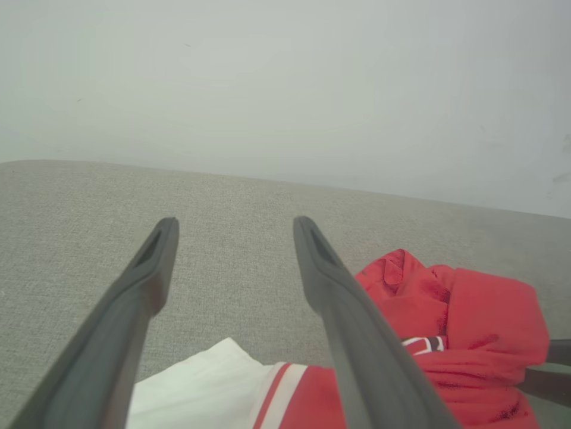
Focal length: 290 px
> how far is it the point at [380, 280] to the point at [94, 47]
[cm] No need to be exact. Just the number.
57
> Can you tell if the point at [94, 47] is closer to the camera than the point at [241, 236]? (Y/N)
N
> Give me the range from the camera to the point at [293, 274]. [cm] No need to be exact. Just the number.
28
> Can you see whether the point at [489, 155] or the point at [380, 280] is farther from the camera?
point at [489, 155]
